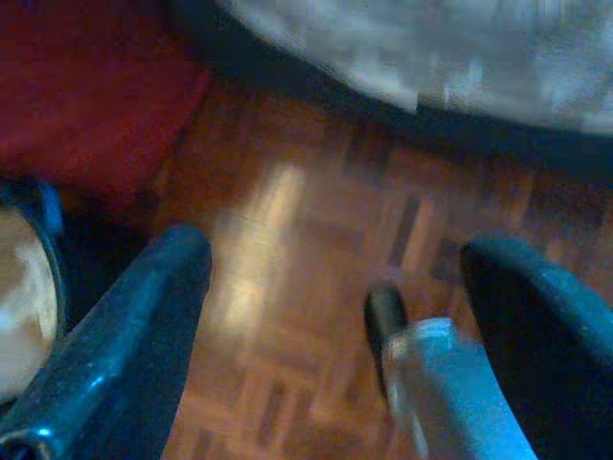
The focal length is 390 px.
Q: Report the point-to-point distance between the spot at 421,40 and the parquet floor near 288,220. Give it in mm.
A: ~372 mm.
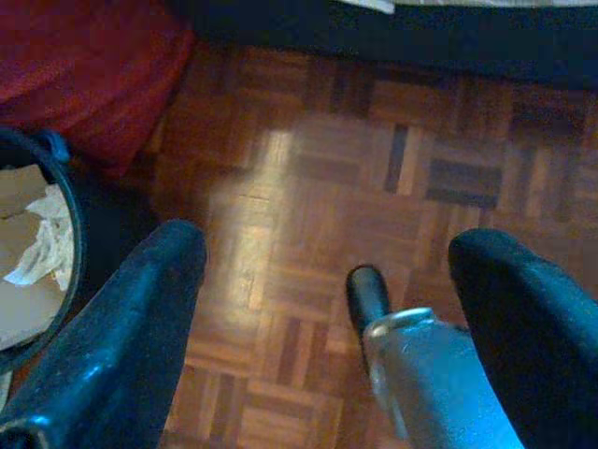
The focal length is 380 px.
Q: Report the point-to-point distance between the spot at 458,153 and the dark bin near 42,253. Give it in mm.
A: ~661 mm.
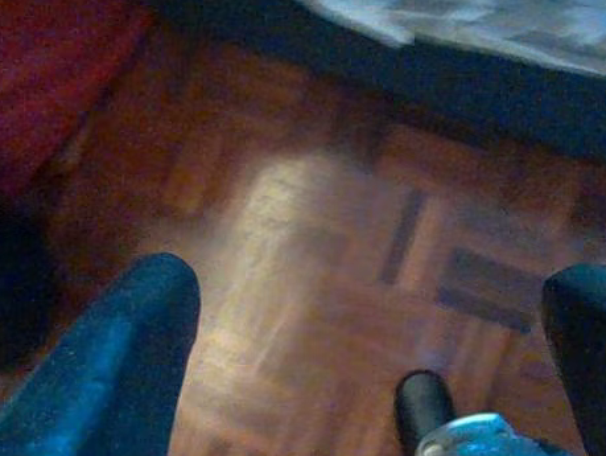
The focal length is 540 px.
Q: Report the point-to-point distance between the parquet floor near 330,246 and the spot at 449,339. Give it in mm.
A: ~178 mm.
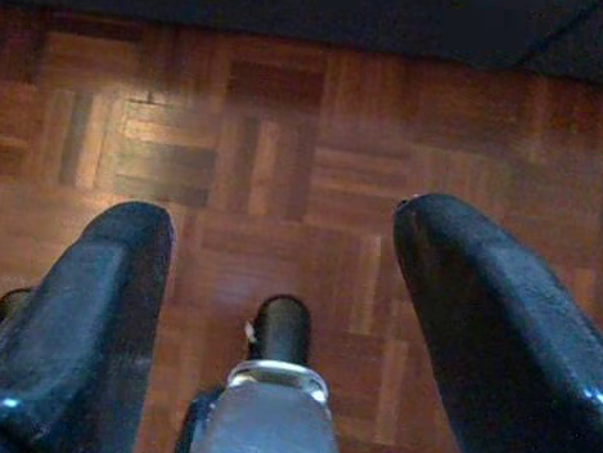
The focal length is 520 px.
Q: Report the point-to-point distance between the parquet floor near 291,170 and the spot at 94,197. Give it in mm.
A: ~257 mm.
